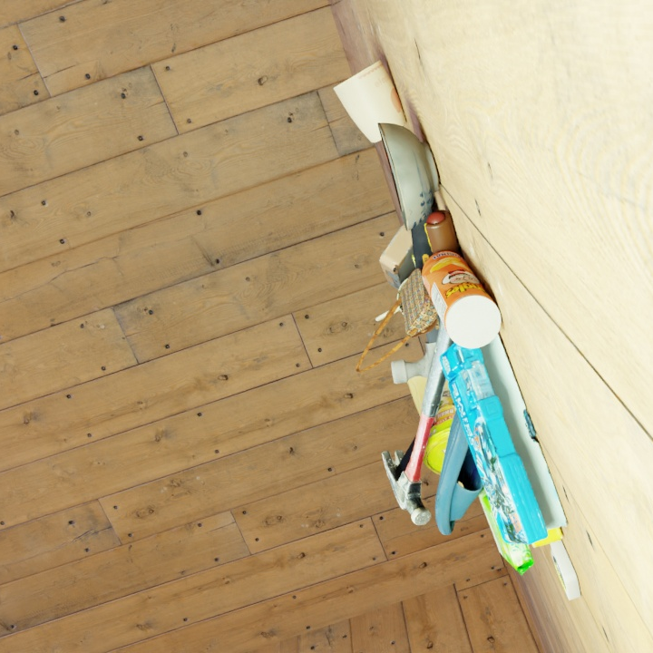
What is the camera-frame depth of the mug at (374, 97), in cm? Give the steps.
Edges: (345, 79), (381, 141)
Physical size across the line of sight ≈ 11.1 cm
Size in the image = √((381 - 345)² + (141 - 79)²) = 72 px
Focal length ≈ 830 px
Depth = focal length × physical size / size in the image = 830 × 11.1 / 72 = 128.0 cm
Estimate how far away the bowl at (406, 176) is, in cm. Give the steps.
Edges: (382, 122), (412, 229)
Physical size across the line of sight ≈ 14.5 cm
Size in the image = √((412 - 382)² + (229 - 122)²) = 111 px
Depth = focal length × physical size / size in the image = 830 × 14.5 / 111 = 108.4 cm
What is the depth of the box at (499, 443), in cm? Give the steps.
Edges: (454, 342), (526, 543)
Physical size across the line of sight ≈ 25.4 cm
Size in the image = √((526 - 454)² + (543 - 342)²) = 214 px
Depth = focal length × physical size / size in the image = 830 × 25.4 / 214 = 98.5 cm
